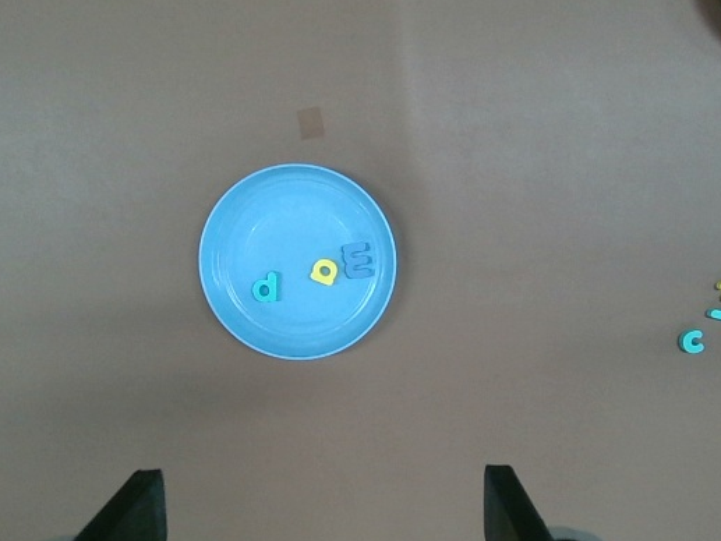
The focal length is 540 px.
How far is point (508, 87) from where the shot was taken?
54.4cm

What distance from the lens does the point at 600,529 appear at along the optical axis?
601 mm

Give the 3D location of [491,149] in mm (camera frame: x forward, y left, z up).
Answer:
(552, -134, 123)

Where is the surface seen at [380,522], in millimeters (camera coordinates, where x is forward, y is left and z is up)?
(600, -22, -282)

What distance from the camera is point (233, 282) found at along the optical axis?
1.836ft

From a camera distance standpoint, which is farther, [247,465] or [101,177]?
[247,465]

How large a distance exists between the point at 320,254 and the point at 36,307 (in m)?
0.307

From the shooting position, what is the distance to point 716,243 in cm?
56.3

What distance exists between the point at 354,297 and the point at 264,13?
29.9 cm

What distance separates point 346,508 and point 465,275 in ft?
0.951

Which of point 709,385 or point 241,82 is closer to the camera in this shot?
point 241,82

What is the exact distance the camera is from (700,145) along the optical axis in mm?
551

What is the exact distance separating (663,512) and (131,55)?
2.463ft

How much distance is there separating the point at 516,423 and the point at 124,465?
0.433 metres

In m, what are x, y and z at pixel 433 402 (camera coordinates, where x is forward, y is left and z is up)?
(0.584, -0.078, -0.143)

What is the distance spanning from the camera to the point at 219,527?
0.601 metres

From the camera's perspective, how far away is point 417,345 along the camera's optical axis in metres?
0.576

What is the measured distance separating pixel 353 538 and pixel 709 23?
65.8 cm

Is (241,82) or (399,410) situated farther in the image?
(399,410)

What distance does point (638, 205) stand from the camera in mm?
558

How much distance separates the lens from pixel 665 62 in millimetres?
541
